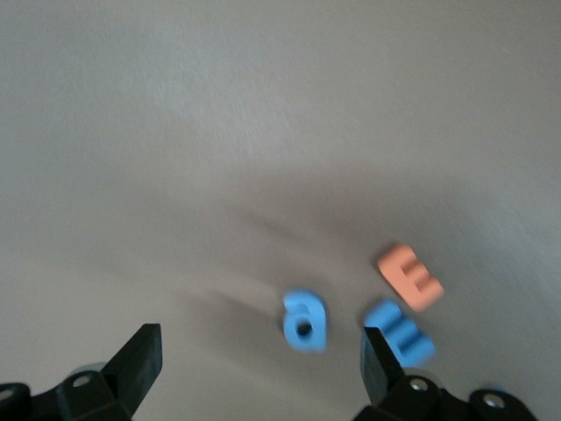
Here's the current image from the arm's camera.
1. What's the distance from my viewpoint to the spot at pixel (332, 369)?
8.1 in
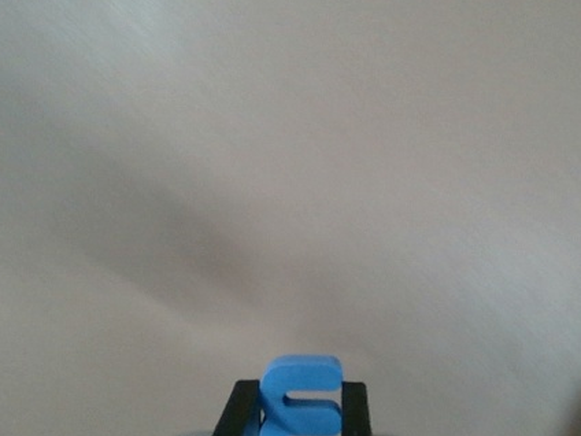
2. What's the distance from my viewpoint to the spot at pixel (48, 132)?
8.7 in
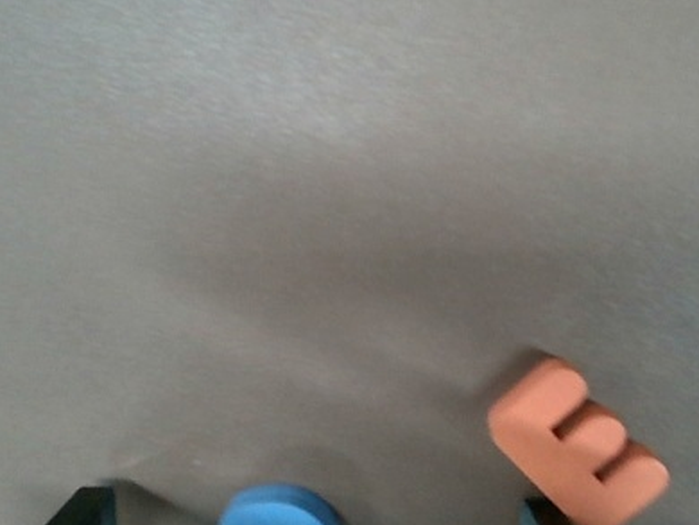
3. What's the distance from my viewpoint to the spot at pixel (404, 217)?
5.3 in
